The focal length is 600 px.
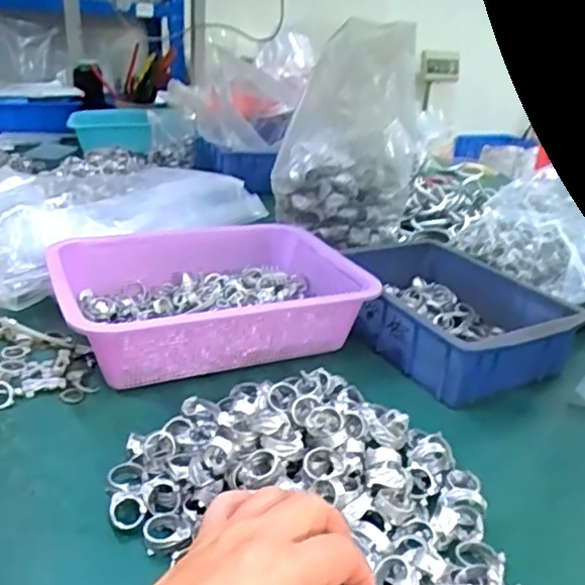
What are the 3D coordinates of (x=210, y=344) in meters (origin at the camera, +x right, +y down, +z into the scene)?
(-0.081, 0.051, 0.592)

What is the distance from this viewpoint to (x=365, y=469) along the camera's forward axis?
42.8 centimetres

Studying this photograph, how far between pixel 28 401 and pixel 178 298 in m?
0.19

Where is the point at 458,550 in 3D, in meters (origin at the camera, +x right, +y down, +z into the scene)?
(0.109, 0.169, 0.395)

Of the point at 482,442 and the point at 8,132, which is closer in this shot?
the point at 482,442

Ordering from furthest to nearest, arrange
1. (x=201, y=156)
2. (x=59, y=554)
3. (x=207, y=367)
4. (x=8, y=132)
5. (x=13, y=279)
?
1. (x=8, y=132)
2. (x=201, y=156)
3. (x=13, y=279)
4. (x=207, y=367)
5. (x=59, y=554)

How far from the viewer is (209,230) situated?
0.73 m

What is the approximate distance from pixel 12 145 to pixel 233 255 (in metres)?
0.92

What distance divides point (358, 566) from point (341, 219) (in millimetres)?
542

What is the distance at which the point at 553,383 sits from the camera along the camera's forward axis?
61.5 cm

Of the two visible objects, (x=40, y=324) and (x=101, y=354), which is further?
(x=40, y=324)

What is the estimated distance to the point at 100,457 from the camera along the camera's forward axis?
1.480ft

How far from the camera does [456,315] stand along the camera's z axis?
693mm

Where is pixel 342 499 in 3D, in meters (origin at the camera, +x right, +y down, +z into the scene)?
(0.032, 0.135, 0.393)

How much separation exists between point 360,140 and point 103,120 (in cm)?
76.9

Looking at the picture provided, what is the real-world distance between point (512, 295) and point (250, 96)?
0.84 metres

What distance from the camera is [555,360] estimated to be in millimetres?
613

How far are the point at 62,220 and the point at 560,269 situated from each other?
58.2 cm

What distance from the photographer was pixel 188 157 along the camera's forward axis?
1.23 m

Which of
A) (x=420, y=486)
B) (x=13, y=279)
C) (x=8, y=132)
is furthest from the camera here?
(x=8, y=132)

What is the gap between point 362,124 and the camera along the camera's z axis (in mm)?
819

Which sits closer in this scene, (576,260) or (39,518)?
(39,518)

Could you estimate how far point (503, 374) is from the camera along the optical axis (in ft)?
1.88
